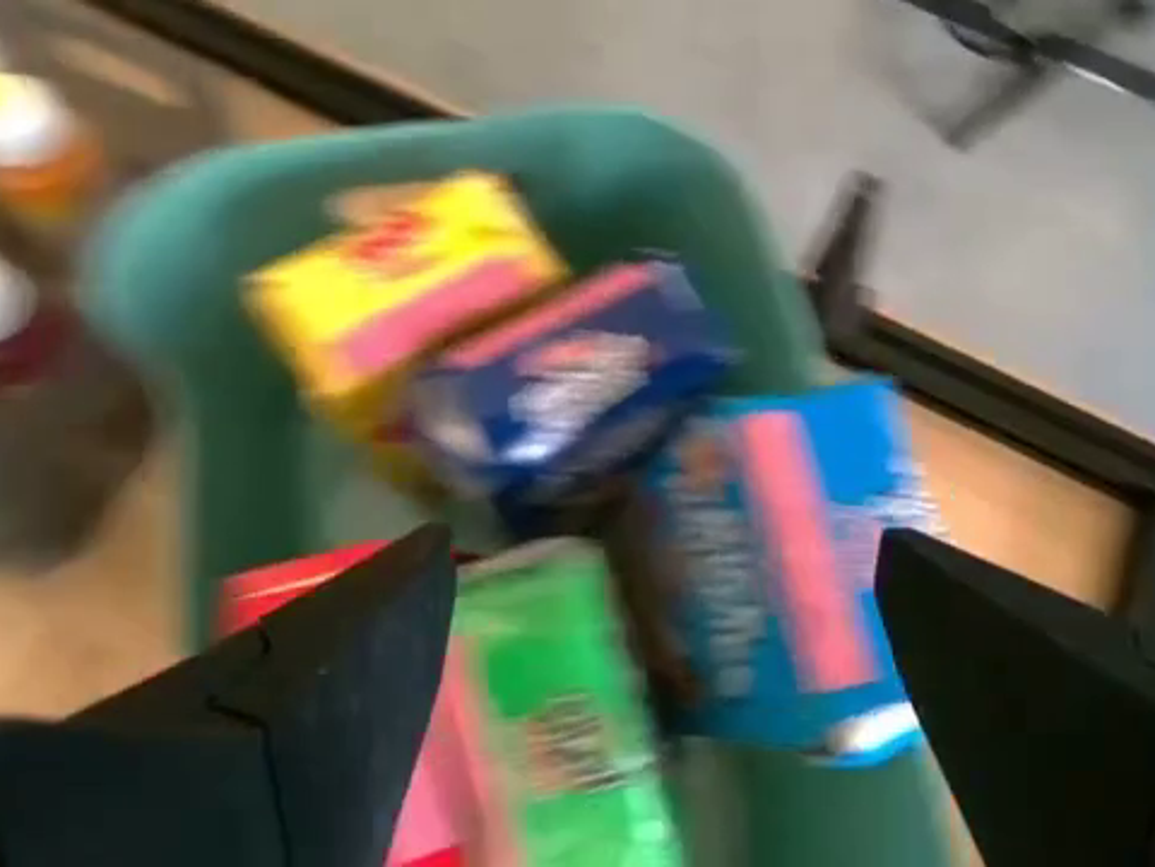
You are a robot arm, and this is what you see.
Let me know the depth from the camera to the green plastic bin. approximately 27.9 cm
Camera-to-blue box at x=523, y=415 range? approximately 18.8 cm
